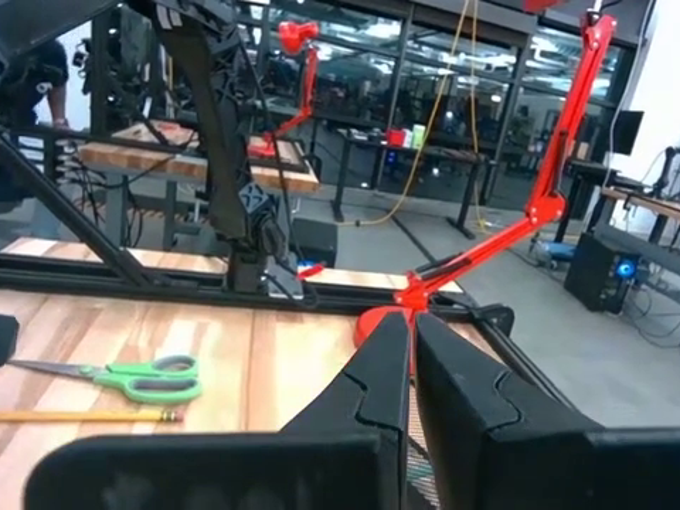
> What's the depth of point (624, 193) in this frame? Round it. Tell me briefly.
Point (624, 193) has a depth from the camera of 11 ft.
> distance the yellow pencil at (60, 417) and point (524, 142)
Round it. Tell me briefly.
Point (524, 142) lies at a distance from the yellow pencil at (60, 417) of about 17 ft.
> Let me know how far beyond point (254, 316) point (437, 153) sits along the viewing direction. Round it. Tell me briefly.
How much farther point (437, 153) is than point (254, 316) from the camera: 13 ft.
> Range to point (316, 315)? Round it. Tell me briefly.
The z-distance from the camera to point (316, 315) is 2 ft.
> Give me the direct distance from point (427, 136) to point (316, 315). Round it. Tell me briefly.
The direct distance between point (427, 136) and point (316, 315) works out to 14 ft.
